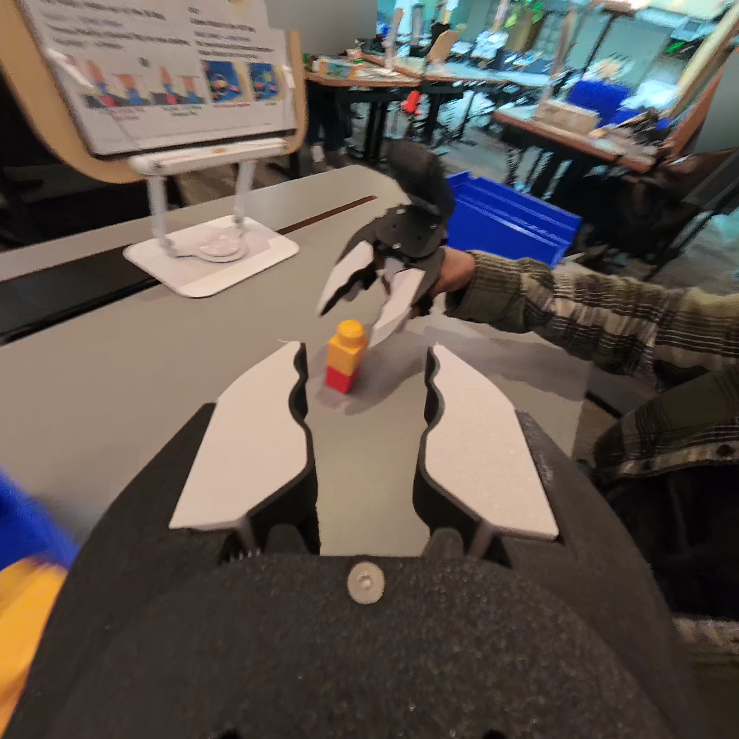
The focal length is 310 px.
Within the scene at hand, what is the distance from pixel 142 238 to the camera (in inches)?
19.79

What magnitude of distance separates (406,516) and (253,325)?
30.9cm

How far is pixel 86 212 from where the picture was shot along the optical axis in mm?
971

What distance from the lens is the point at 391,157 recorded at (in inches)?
9.98

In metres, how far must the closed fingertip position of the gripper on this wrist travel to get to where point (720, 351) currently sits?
0.451

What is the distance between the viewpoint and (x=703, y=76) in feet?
13.017

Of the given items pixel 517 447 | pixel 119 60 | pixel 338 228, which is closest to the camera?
pixel 517 447

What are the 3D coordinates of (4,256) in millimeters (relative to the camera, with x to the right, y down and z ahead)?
(-494, -152, 419)

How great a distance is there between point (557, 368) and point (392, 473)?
0.336 meters

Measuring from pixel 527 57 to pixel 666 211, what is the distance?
5485mm

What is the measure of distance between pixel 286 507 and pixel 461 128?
5.600 m

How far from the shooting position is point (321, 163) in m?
2.940

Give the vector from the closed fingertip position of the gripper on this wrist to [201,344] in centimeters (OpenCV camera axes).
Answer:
(-21.0, -2.2, 24.5)

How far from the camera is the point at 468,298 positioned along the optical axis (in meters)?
0.387

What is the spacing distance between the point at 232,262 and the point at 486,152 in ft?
16.948

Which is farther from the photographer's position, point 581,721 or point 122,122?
point 122,122

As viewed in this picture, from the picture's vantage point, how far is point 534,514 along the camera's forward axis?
2.52 inches

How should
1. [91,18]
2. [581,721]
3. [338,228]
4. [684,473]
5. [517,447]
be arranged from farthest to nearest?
[338,228]
[684,473]
[91,18]
[517,447]
[581,721]

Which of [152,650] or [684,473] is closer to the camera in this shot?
[152,650]

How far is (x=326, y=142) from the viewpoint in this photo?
9.197 ft

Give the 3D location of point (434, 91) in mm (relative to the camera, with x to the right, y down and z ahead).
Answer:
(615, -2640, 2939)

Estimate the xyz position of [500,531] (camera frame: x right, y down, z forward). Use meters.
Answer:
(0.026, 0.032, 0.061)

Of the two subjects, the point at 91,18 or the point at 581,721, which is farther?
the point at 91,18

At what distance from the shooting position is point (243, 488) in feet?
0.220

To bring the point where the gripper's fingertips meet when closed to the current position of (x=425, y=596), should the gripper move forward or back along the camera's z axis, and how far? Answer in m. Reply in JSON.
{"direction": "back", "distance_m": 0.096}

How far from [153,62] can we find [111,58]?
0.039m

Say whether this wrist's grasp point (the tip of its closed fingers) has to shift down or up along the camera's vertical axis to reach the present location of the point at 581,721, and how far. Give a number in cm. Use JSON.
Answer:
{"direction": "down", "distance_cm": 5.2}
